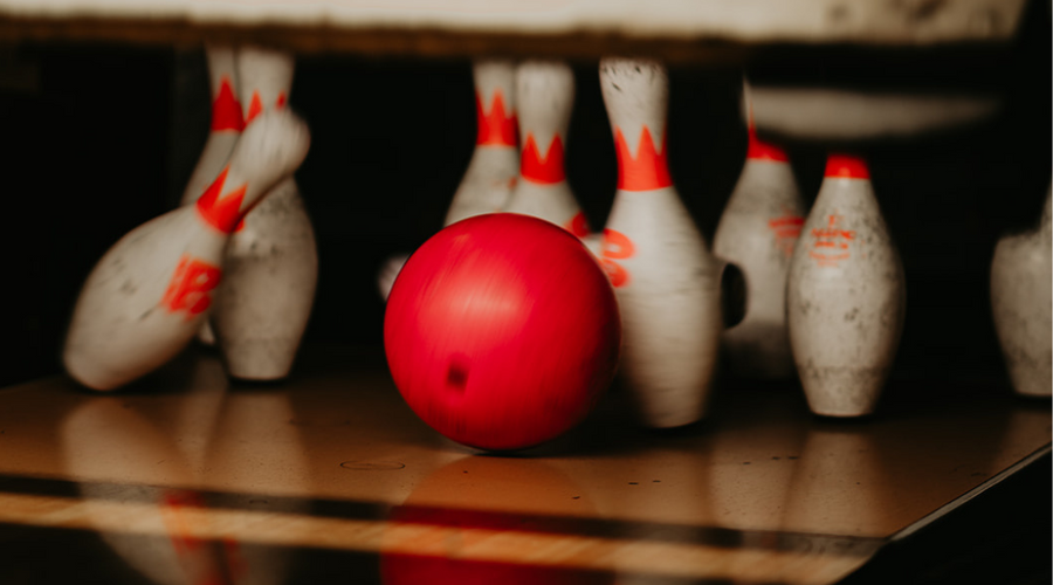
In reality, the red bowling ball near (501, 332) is 0.21 m wide.
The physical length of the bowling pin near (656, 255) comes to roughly 0.36 m.
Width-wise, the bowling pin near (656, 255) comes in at 0.10 m.
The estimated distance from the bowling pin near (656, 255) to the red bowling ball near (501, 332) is 0.21 m.
